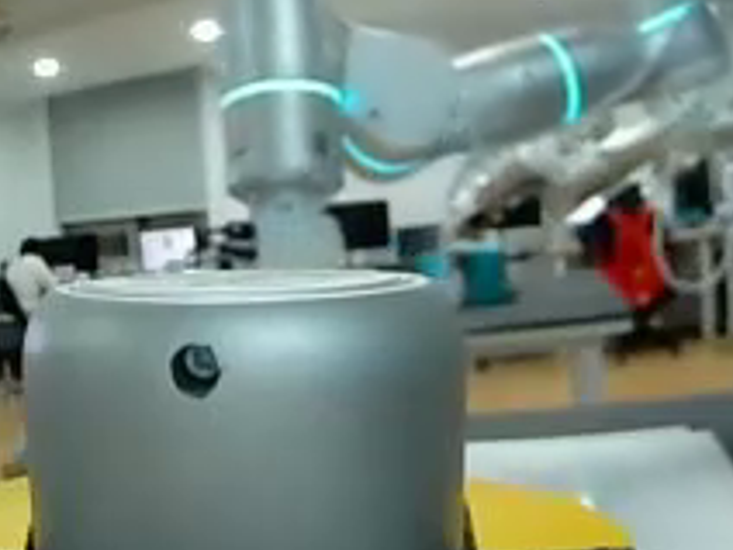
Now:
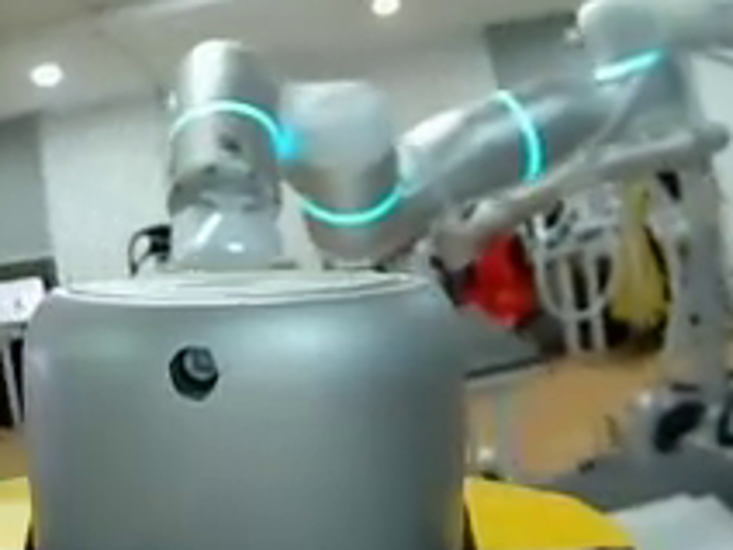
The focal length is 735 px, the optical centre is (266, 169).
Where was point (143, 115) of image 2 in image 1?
hidden
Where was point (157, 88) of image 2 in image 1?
hidden
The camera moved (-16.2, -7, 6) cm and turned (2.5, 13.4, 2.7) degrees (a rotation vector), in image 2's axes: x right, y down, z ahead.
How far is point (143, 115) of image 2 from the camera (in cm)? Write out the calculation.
In image 1: hidden, so can't triangulate
Depth ≈ 529.7 cm
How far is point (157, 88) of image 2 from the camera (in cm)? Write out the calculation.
In image 1: hidden, so can't triangulate
Depth ≈ 532.7 cm
